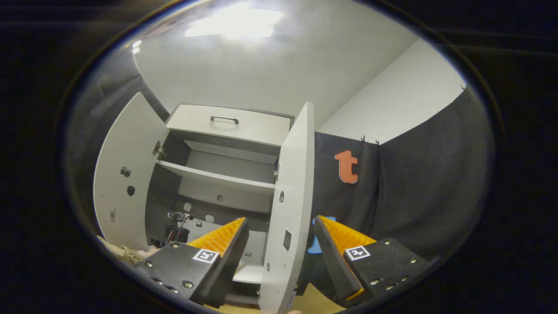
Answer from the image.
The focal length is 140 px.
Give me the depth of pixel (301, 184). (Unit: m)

Roughly 0.187 m from the viewpoint.

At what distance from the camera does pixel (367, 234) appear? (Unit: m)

About 0.641 m.

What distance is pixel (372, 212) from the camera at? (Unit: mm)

It's about 690 mm away.

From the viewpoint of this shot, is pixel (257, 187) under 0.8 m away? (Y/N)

Y

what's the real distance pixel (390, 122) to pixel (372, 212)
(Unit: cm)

roughly 84.7 cm

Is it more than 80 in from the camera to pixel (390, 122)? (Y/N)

N

